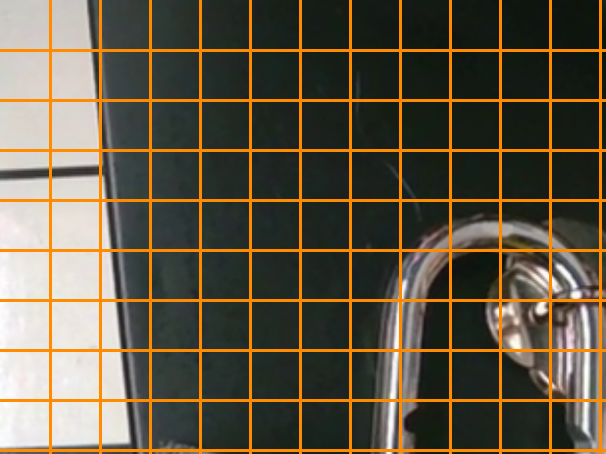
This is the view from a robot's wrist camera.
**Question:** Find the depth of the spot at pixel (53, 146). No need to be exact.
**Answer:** 299 mm

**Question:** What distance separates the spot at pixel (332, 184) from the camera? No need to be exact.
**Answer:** 110 mm

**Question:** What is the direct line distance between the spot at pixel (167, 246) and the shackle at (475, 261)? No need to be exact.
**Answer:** 40 mm

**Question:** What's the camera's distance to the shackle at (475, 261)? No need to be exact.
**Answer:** 107 mm

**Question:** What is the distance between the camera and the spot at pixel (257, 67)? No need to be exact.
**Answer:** 115 mm

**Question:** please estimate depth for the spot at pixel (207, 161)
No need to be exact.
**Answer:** 110 mm

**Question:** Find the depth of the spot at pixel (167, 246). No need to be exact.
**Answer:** 106 mm

